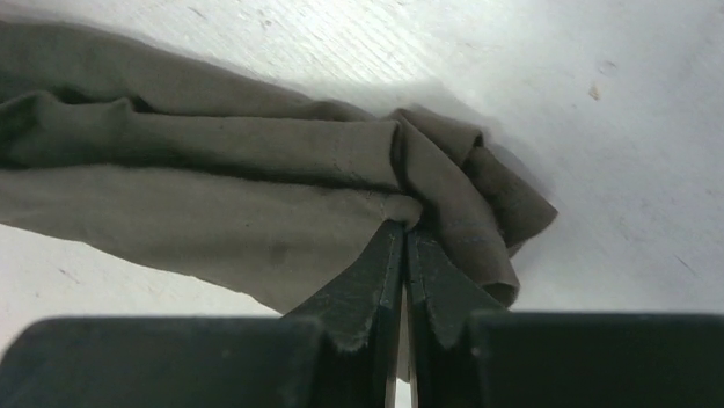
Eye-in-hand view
How much does the wrist need to advance for the fingertips to be even with the cloth seen at x=129, y=151? In centimeters, please. Answer: 3.9
Which direction, left or right, aligns the end effector with the cloth seen at x=129, y=151? Answer: left
